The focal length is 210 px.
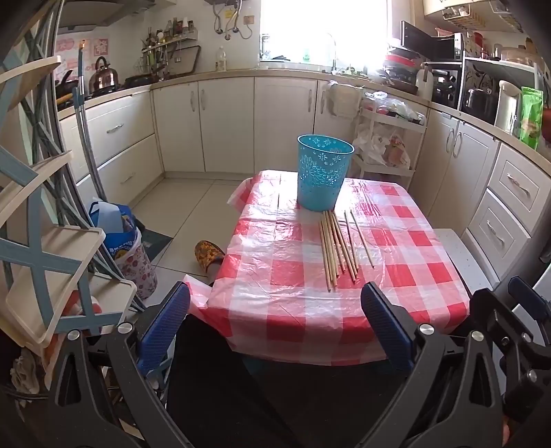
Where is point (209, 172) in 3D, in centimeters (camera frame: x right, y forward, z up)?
(-46.9, 147.2, 37.9)

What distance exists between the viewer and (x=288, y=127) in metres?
1.209

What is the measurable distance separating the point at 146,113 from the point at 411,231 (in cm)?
160.2

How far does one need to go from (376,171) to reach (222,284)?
1020 mm

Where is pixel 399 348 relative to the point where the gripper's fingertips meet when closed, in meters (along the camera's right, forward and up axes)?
(0.051, -0.066, -0.016)

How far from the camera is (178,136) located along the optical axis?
4.287 ft

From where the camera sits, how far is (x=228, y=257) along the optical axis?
1.215ft

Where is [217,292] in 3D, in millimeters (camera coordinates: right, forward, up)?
(-87, 308, -105)

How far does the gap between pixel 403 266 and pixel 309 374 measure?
0.461 meters

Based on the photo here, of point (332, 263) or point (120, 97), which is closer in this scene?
point (332, 263)

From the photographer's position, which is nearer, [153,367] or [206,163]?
[153,367]

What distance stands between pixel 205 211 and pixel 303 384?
1038 millimetres

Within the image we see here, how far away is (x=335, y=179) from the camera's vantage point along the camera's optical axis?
44.9cm

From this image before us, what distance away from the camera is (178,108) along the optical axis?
1174mm

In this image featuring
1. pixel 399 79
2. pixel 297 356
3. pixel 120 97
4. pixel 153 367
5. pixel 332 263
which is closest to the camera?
pixel 153 367

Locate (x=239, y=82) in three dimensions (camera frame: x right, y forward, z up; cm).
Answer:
(-20.5, 105.8, 84.5)

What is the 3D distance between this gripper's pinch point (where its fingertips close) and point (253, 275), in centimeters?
22.2

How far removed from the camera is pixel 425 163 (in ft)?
3.452

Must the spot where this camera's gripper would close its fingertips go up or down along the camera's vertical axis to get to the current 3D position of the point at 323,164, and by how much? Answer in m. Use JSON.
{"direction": "up", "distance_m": 0.159}

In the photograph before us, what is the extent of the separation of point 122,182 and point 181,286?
1.318m

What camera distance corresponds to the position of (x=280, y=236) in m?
0.430

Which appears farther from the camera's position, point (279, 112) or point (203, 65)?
point (203, 65)

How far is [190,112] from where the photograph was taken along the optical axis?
3.915 feet

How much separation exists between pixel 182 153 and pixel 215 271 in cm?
101.6

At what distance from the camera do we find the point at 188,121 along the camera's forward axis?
1.236m

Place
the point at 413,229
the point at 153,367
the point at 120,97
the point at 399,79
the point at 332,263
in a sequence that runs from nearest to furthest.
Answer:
the point at 153,367
the point at 332,263
the point at 413,229
the point at 120,97
the point at 399,79

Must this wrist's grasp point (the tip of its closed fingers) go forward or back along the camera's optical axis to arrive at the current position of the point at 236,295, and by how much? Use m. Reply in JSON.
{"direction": "forward", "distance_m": 0.177}
